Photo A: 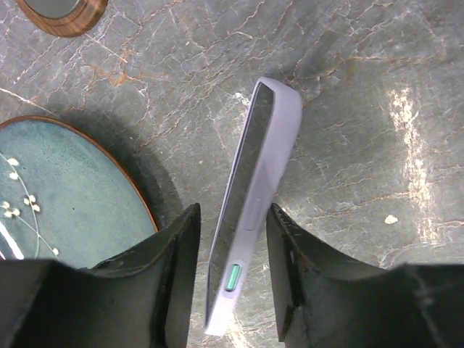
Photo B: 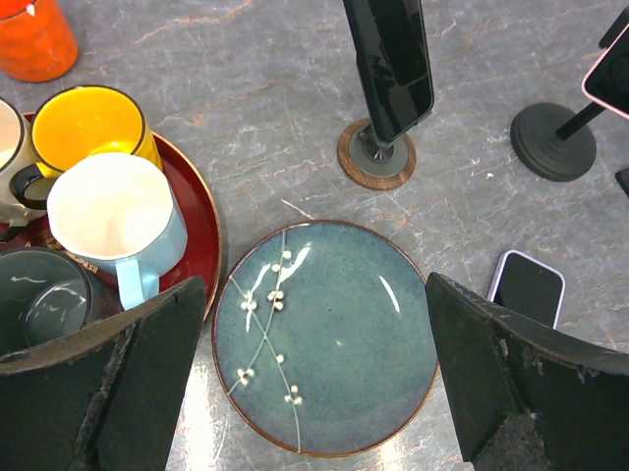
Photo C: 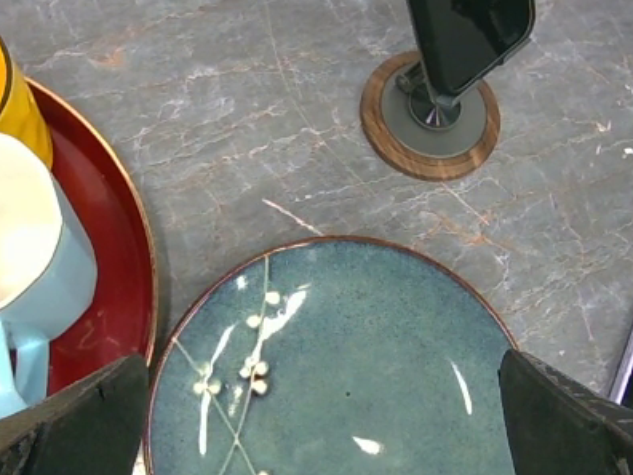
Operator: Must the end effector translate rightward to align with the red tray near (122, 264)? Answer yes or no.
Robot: no
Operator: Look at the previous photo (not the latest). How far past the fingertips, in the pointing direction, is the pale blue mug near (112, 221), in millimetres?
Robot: 98
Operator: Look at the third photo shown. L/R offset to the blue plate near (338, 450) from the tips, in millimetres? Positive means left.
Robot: -6
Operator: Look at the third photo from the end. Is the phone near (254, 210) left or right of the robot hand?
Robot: right
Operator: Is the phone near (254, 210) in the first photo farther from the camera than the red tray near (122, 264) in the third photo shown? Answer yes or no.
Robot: no
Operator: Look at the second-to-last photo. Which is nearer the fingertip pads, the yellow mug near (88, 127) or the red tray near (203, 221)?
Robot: red tray
